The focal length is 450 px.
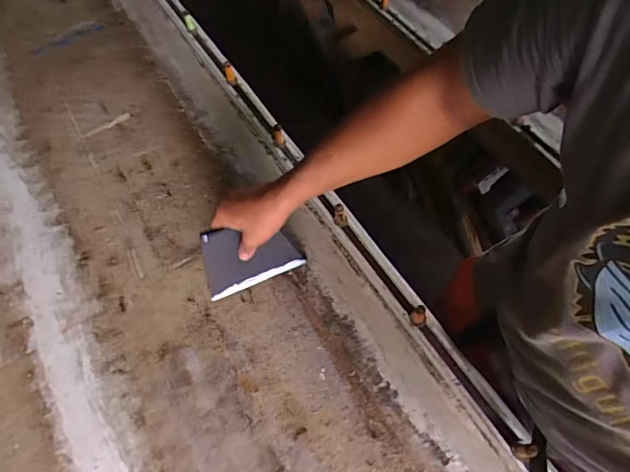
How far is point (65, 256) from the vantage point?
0.732 m

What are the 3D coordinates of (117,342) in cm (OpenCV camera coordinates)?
(-28.7, 15.5, 65.9)

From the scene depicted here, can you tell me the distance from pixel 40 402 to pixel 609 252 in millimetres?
703

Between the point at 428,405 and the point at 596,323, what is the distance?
0.989 ft

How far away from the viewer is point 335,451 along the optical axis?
56.7 centimetres

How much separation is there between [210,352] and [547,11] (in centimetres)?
56.5

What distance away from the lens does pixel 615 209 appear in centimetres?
27.1

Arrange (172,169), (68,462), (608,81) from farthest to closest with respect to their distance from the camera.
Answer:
1. (172,169)
2. (68,462)
3. (608,81)

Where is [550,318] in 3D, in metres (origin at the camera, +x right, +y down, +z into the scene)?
(0.199, 0.069, 0.374)

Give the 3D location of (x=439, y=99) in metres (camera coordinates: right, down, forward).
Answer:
(0.126, -0.139, 0.450)

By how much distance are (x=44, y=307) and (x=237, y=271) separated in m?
0.310

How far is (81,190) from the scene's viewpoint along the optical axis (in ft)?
2.591

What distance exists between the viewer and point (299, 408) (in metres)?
0.596

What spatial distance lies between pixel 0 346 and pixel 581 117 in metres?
0.779

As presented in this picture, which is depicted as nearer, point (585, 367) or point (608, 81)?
point (608, 81)

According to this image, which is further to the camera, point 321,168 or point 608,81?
point 321,168

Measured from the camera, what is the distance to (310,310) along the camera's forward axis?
0.655 m

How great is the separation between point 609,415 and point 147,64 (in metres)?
0.937

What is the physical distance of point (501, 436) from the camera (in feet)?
1.697

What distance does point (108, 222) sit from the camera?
75.8 centimetres

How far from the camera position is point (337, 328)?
2.097 feet

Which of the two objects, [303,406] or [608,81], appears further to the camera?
[303,406]

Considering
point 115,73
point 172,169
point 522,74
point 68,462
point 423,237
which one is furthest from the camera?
point 423,237
